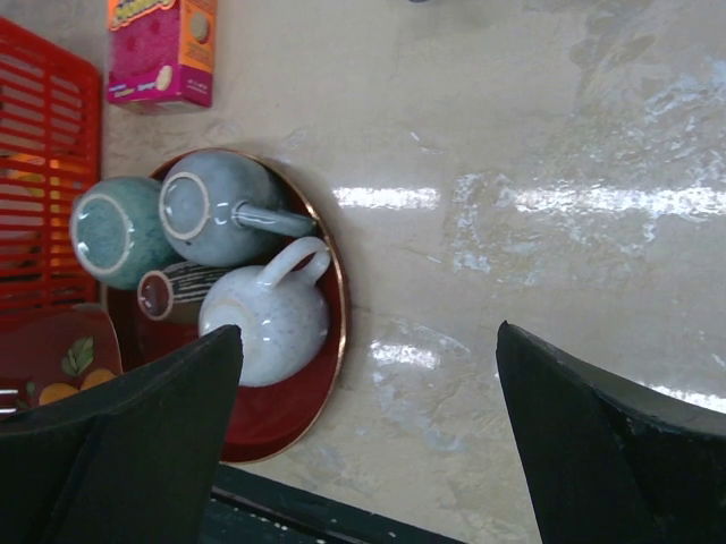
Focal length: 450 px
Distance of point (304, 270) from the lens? 15 inches
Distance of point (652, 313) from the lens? 11 inches
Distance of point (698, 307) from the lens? 11 inches
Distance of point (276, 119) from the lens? 16 inches
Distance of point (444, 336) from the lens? 14 inches
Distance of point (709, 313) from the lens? 11 inches
